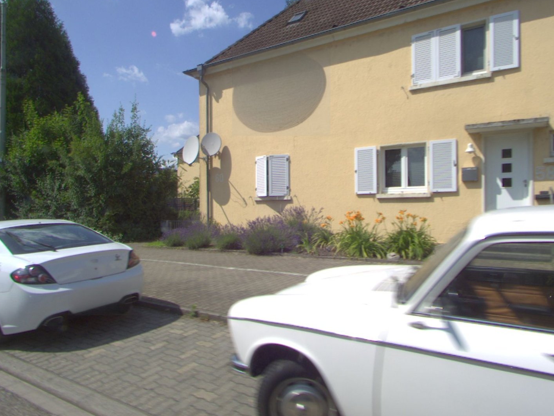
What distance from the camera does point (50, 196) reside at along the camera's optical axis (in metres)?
16.8

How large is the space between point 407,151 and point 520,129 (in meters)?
2.72

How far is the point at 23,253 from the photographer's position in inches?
167

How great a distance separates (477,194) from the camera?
380 inches

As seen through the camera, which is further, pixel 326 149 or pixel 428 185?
pixel 326 149

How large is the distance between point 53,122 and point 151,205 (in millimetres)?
6823

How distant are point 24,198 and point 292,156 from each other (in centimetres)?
1394

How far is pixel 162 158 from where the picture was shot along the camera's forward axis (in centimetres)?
1621

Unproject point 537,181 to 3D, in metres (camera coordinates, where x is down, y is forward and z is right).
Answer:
(-0.60, 8.96, 6.14)

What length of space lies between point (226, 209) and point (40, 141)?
932cm

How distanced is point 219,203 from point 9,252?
10.2m

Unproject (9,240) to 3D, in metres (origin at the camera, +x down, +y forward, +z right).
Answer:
(0.35, 4.38, -3.01)

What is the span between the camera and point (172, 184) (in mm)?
16464

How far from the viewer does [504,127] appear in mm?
8871

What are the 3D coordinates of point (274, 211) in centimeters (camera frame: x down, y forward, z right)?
(12, 1309, -10)

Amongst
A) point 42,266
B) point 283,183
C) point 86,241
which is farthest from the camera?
point 283,183

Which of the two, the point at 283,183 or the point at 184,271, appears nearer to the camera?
the point at 184,271

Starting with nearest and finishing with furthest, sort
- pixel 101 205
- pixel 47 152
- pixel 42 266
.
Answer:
pixel 42 266 < pixel 101 205 < pixel 47 152

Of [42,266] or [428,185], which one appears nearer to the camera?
[42,266]

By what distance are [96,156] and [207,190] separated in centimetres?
460

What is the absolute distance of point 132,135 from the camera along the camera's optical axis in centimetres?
1563

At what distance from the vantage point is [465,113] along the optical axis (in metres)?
9.78

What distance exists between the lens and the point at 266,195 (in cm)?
1290
